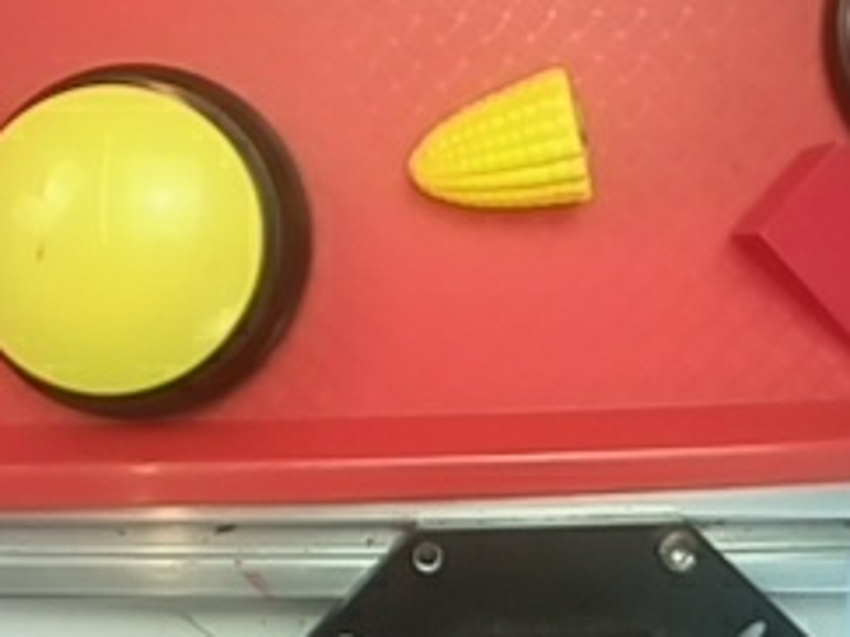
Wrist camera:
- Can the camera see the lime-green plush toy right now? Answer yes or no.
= No.
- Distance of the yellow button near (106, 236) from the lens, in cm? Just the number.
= 25.9
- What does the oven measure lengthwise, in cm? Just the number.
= No oven in view.
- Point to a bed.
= Bed not visible.
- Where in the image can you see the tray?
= (536, 411)
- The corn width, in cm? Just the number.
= 2.9
